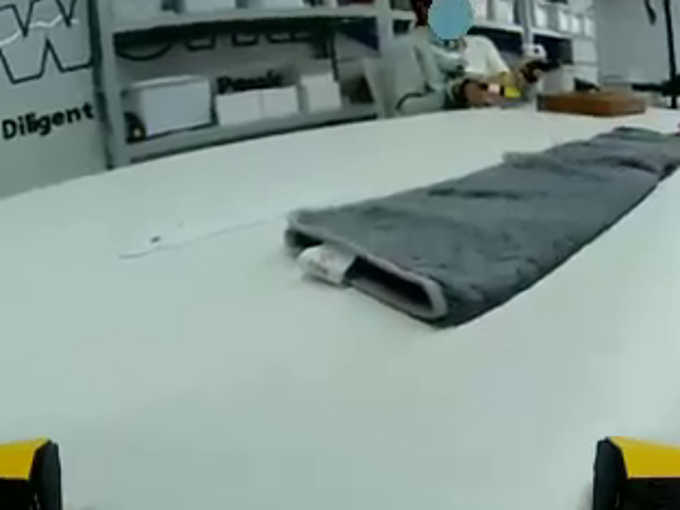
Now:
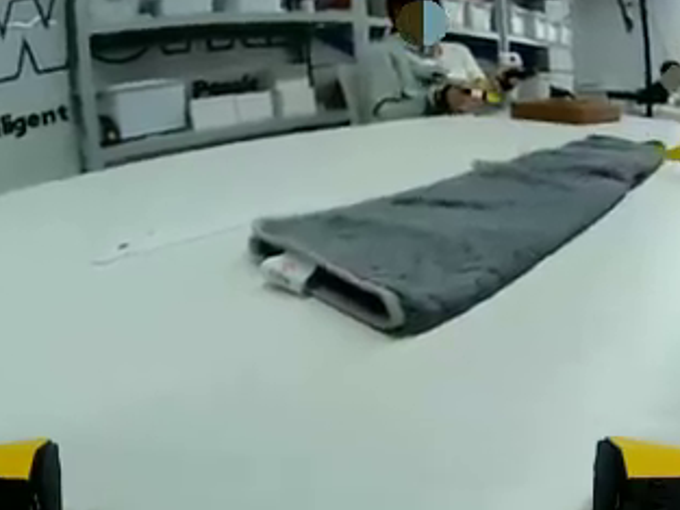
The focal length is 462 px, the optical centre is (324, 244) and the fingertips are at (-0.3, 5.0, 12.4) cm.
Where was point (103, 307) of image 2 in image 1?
[134, 300]
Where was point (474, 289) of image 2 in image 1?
[515, 279]
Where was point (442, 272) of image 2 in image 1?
[484, 261]
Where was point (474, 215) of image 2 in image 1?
[510, 206]
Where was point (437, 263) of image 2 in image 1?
[479, 252]
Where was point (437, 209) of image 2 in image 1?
[470, 200]
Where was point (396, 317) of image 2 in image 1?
[439, 307]
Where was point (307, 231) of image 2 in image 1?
[342, 222]
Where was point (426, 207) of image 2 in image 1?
[460, 198]
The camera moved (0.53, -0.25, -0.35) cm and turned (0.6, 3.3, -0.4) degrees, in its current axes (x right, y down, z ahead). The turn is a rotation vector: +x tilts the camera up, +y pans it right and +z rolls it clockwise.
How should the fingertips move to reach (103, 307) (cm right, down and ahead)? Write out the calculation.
Match in image 1: (134, 300)
Lens distortion: too large to triangulate
Estimated depth ≈ 25.6 cm
Right of the camera ≈ -13.4 cm
Down from the camera ≈ 3.8 cm
From the fingertips = (right, down, depth) − fingertips = (-13.4, 3.8, 25.6) − (-0.3, 5.0, 12.4) = (-13.1, -1.2, 13.2) cm
Between the fingers? no
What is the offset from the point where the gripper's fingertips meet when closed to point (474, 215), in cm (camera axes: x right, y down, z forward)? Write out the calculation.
Match in image 1: (510, 206)
Lens distortion: small
Corrected for the turn = (510, 206) rotated by (-0.6, -3.3, 0.4) degrees = (480, 213)
Shift in x = 480 − 474 = 6 px, too small to triangulate
Estimated depth ≈ 33.8 cm
Right of the camera ≈ 11.5 cm
Down from the camera ≈ -2.2 cm
From the fingertips = (right, down, depth) − fingertips = (11.5, -2.2, 33.8) − (-0.3, 5.0, 12.4) = (11.8, -7.2, 21.4) cm
Between the fingers? no
